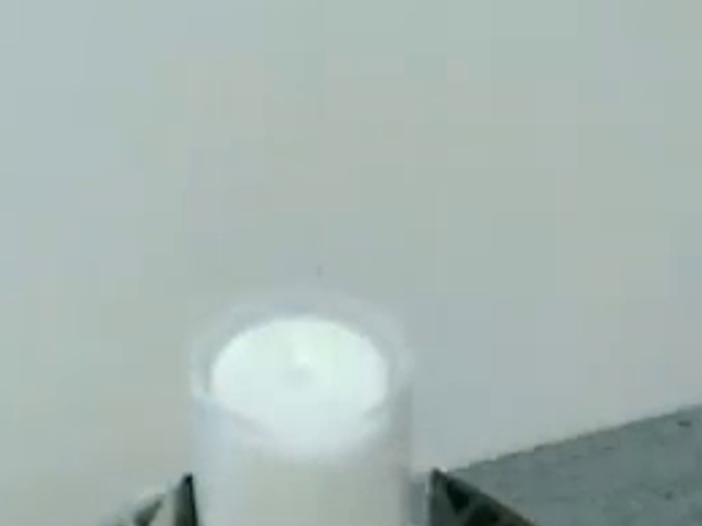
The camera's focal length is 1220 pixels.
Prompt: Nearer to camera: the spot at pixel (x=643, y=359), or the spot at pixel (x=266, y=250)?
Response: the spot at pixel (x=266, y=250)

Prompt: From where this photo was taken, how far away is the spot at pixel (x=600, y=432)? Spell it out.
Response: seventy-four centimetres

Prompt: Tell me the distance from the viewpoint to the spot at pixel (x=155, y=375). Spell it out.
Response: fifty-eight centimetres

